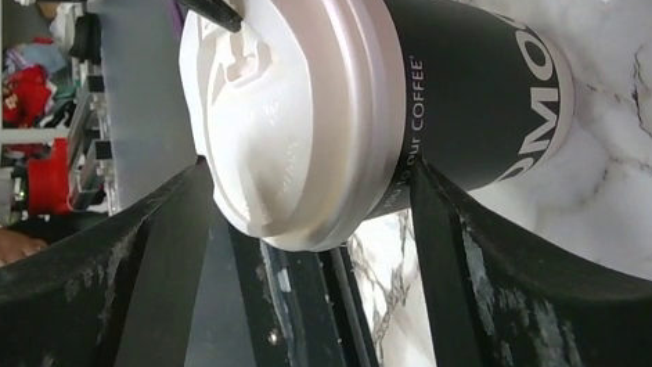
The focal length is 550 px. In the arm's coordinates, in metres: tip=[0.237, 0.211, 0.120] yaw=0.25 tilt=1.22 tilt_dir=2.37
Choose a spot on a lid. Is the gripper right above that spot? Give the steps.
Lid: at (295, 128)
Where the gripper would land: (309, 178)
Offset right in the image ≈ 0.014 m, after correcting for the viewing angle (in raw pixels, the point is left of the landing spot)
Offset up in the image ≈ 0.014 m
Image right, in the arm's axes = (cos(yaw), sin(yaw)) = (cos(0.25), sin(0.25)) = (0.969, 0.247)
Image up, in the arm's axes = (-sin(yaw), cos(yaw)) = (-0.247, 0.969)
Move = offset right × image right + offset up × image up = 0.014 × (0.969, 0.247) + 0.014 × (-0.247, 0.969) = (0.010, 0.017) m
New position = tip + move = (0.237, 0.211) + (0.010, 0.017) = (0.247, 0.228) m
Length of the move = √(0.010² + 0.017²) = 0.01972 m
Lined up (within 0.02 m)? 0.01972 < 0.02, so yes
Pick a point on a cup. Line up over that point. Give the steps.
Cup: at (350, 72)
Where the gripper would land: (309, 178)
Offset right in the image ≈ 0.024 m
Offset up in the image ≈ 0.027 m
Image right, in the arm's axes = (cos(yaw), sin(yaw)) = (cos(0.25), sin(0.25)) = (0.969, 0.247)
Image up, in the arm's axes = (-sin(yaw), cos(yaw)) = (-0.247, 0.969)
Move = offset right × image right + offset up × image up = 0.024 × (0.969, 0.247) + 0.027 × (-0.247, 0.969) = (0.017, 0.032) m
New position = tip + move = (0.237, 0.211) + (0.017, 0.032) = (0.254, 0.243) m
Length of the move = √(0.017² + 0.032²) = 0.036 m
Lined up already (within 0.02 m)? 0.036 ≥ 0.02, so no
